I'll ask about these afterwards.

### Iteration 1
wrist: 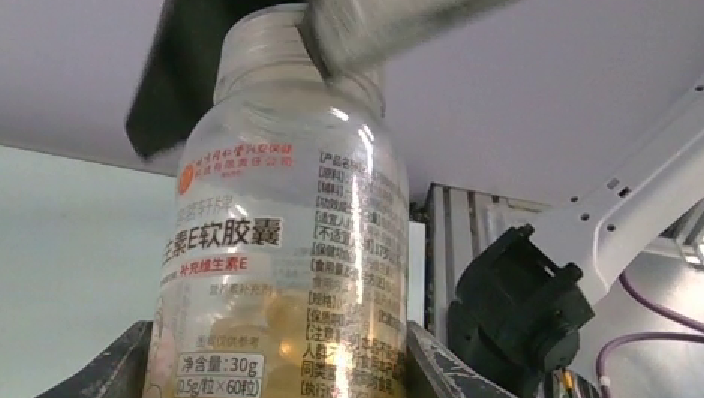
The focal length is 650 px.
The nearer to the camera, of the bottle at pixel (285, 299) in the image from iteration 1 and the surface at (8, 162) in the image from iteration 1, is the bottle at pixel (285, 299) in the image from iteration 1.

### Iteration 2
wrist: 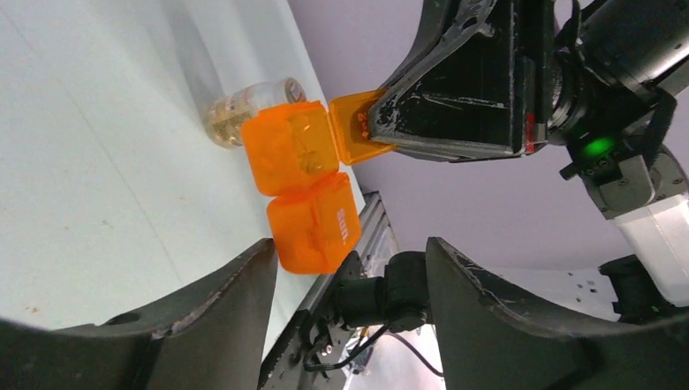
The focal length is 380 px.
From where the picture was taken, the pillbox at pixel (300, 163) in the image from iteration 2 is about 119 mm away.
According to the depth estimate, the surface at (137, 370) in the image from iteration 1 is 112 mm from the camera.
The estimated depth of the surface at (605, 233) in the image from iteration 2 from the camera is 689 mm.
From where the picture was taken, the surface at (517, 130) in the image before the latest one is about 765 mm away.
